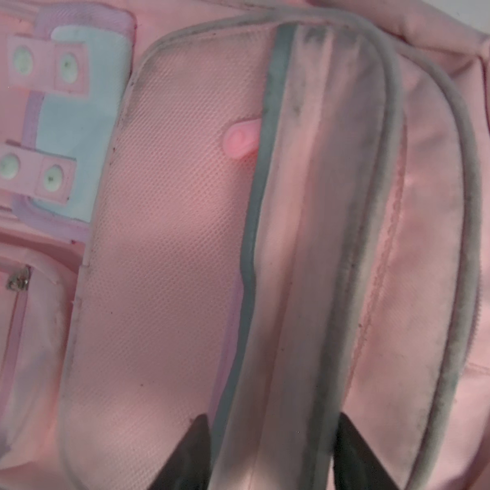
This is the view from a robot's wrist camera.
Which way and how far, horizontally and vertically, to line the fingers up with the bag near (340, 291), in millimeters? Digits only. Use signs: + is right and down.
+24, -41
